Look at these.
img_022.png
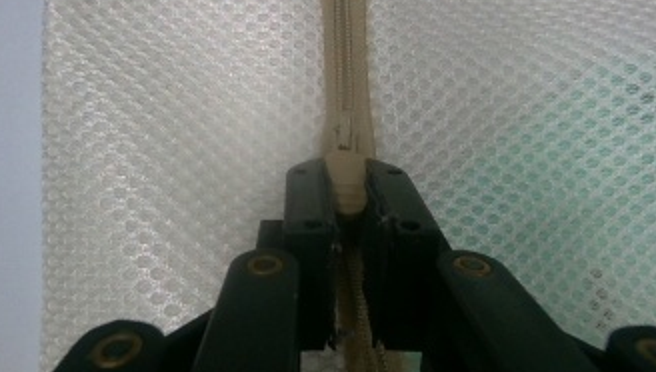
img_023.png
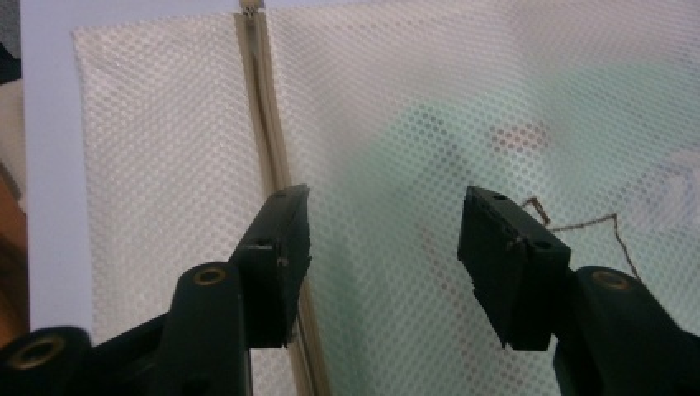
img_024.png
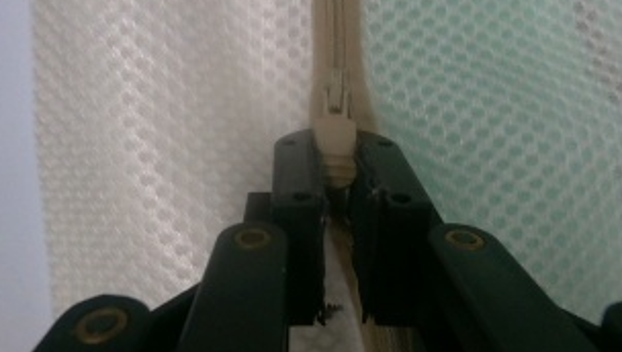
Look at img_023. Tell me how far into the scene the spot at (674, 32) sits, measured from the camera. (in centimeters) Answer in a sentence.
The estimated depth of the spot at (674, 32) from the camera is 20.9 cm.
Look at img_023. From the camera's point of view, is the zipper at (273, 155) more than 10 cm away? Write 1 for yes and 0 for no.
1
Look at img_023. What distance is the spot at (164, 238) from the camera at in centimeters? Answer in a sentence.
The camera sees the spot at (164, 238) at a depth of 15.3 cm.
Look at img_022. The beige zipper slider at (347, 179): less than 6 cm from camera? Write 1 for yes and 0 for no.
0
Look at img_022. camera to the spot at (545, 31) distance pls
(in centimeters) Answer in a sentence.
Measured from the camera, the spot at (545, 31) is 12.8 cm away.
